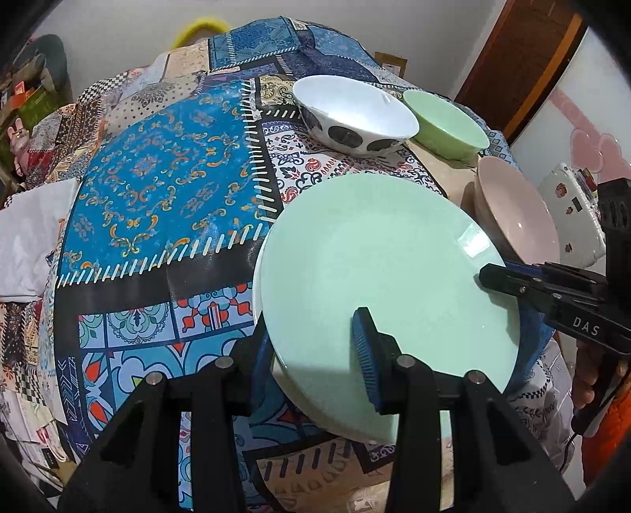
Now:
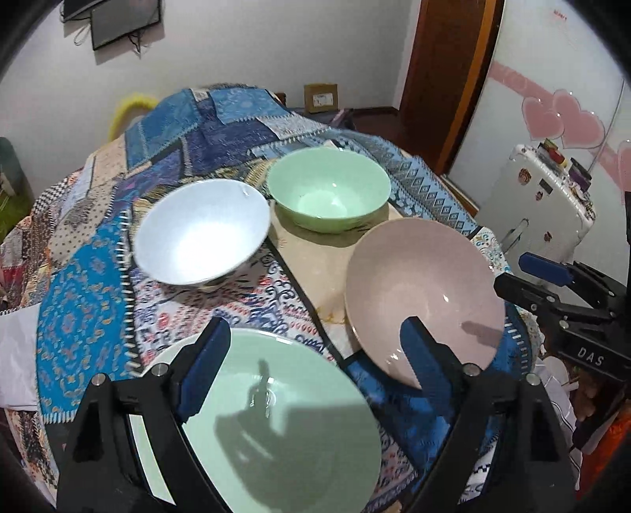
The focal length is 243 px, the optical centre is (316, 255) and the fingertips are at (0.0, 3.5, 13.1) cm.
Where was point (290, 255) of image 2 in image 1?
[422, 157]
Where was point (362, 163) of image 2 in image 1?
[465, 118]
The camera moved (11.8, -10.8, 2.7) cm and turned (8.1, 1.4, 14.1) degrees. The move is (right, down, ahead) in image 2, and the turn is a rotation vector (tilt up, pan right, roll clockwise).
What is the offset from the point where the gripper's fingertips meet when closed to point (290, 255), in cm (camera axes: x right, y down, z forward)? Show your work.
Same point in image 1: (422, 157)
Lens distortion: too large to triangulate
Depth by eye ≈ 24.7 cm
Right of the camera = (x - centre x) × depth / focal length = (290 - 316) × 24.7 / 243 = -2.6 cm
Down from the camera = (y - centre y) × depth / focal length = (255 - 255) × 24.7 / 243 = 0.0 cm
Offset = (right, down, depth) - fingertips = (-2.6, 0.0, 24.7) - (0.0, 3.5, 13.1) = (-2.6, -3.5, 11.6) cm
Between the fingers? no
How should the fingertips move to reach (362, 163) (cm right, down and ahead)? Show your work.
Same point in image 1: (465, 118)
Lens distortion: too large to triangulate
Depth by eye ≈ 30.3 cm
Right of the camera ≈ 6.1 cm
Down from the camera ≈ -12.2 cm
Offset = (right, down, depth) - fingertips = (6.1, -12.2, 30.3) - (0.0, 3.5, 13.1) = (6.1, -15.7, 17.2) cm
Between the fingers? no
